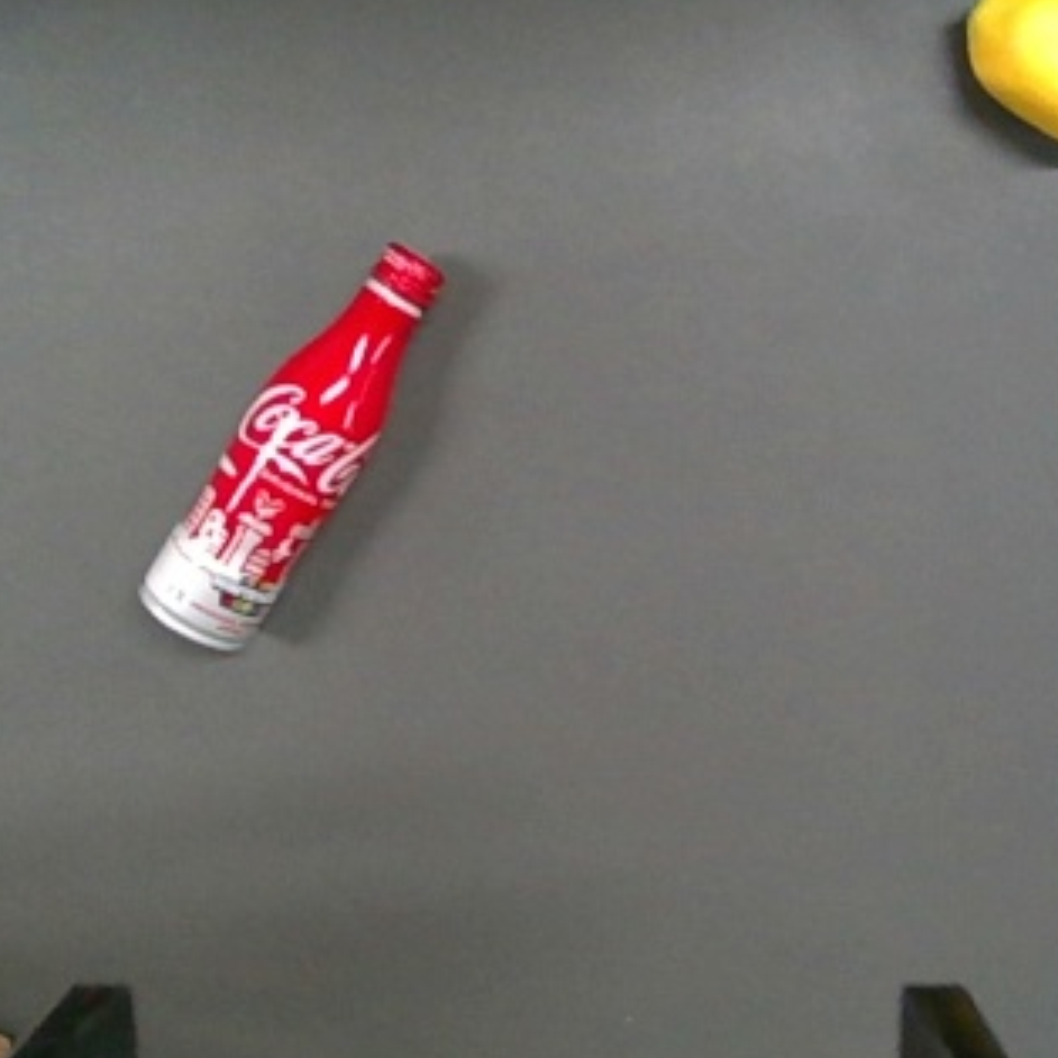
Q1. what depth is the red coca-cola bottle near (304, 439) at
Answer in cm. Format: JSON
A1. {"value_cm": 55.1}

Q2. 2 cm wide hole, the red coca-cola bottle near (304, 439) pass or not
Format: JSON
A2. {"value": false}

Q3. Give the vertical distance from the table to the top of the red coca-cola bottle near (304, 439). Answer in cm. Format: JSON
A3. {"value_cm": 4.1}

